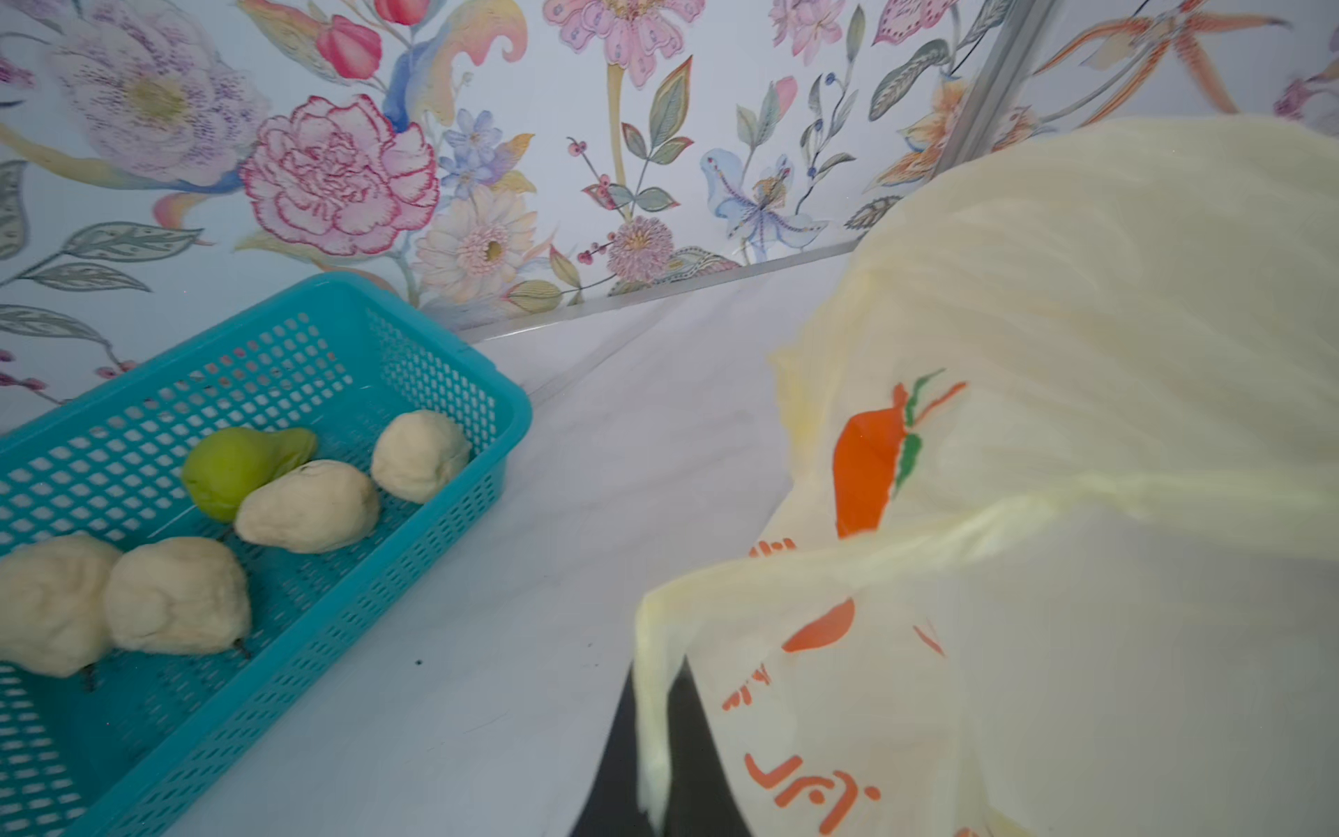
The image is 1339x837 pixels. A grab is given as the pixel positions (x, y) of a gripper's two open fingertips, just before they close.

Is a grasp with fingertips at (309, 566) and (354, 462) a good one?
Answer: Yes

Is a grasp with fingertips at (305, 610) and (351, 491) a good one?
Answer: No

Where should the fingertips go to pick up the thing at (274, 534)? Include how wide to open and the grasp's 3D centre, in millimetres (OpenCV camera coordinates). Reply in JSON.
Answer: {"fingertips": [[281, 568], [340, 459]], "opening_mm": 85, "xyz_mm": [-265, 72, 356]}

